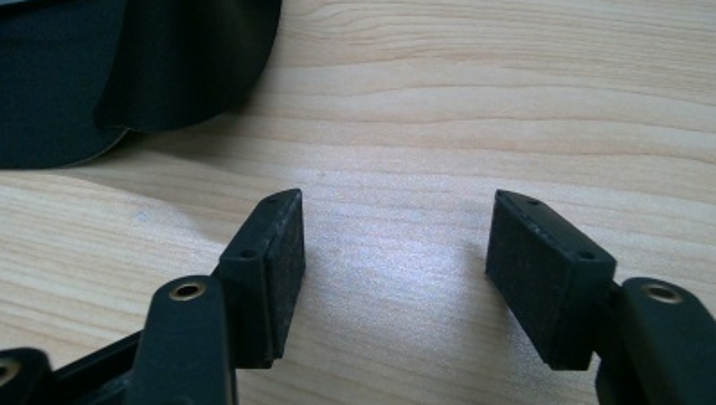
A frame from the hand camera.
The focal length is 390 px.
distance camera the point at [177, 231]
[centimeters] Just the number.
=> 11.5
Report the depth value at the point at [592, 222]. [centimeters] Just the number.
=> 11.5
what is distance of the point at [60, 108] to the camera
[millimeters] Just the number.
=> 137
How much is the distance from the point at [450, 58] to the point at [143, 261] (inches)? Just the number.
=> 5.0
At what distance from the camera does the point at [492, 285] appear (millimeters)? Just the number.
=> 106
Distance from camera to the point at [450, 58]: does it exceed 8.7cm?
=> Yes.
